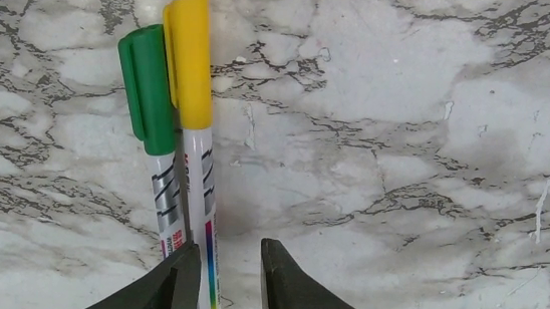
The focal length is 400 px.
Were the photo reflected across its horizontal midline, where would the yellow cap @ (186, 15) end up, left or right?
left
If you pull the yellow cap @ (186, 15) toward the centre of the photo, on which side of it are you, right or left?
right
